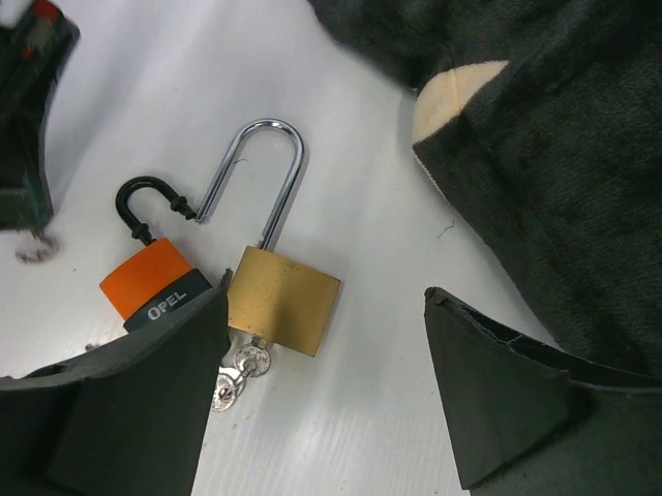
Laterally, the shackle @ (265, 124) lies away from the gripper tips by 39 millimeters to the left.
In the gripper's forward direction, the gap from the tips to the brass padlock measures 35 millimeters.
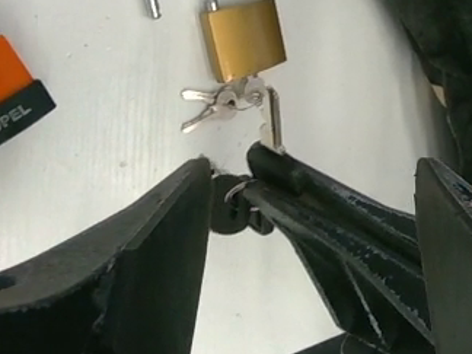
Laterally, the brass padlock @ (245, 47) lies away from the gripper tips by 44 millimeters to the left.
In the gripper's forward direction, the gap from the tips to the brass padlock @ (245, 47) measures 174 millimeters.
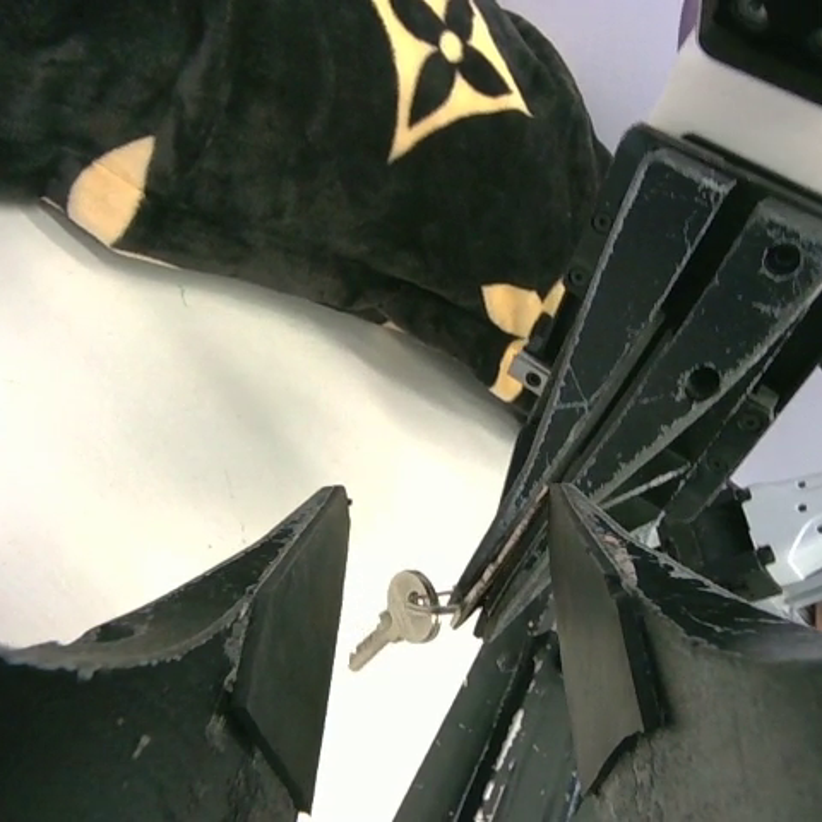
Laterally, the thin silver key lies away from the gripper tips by 11 millimeters to the left.
